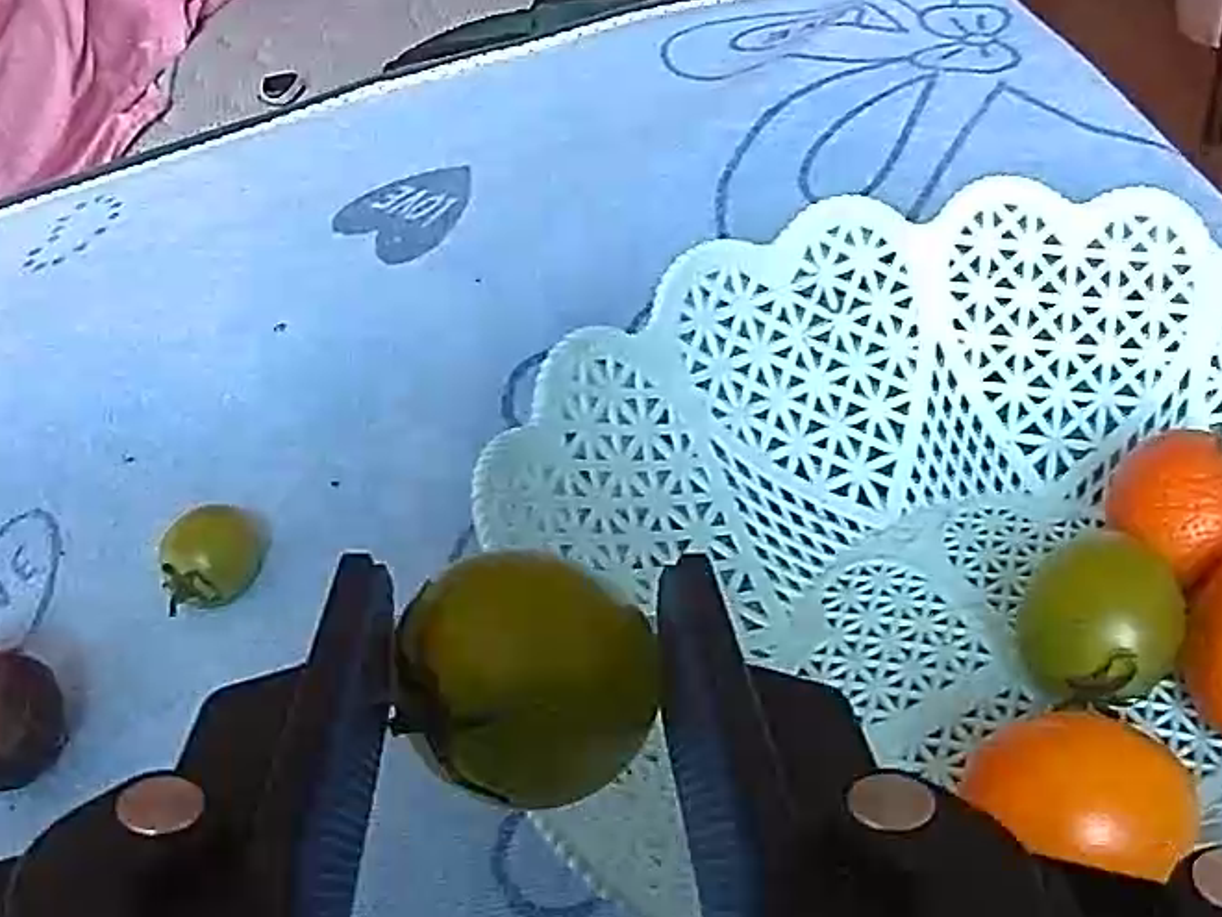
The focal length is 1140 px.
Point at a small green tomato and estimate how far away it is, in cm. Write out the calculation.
Position in the image: (211, 551)
Edges: (158, 567), (269, 544)
Size in the image = √((269 - 158)² + (567 - 544)²) = 113 px
True size ≈ 3.2 cm
Depth = focal length · true size / size in the image = 1140 · 3.2 / 113 = 32.3 cm
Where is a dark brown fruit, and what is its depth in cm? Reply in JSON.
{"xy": [4, 725], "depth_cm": 26.0}
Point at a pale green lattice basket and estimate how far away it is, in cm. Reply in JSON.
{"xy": [900, 351], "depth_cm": 27.3}
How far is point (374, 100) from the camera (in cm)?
60.3
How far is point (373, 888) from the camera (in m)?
0.22
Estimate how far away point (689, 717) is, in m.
0.10
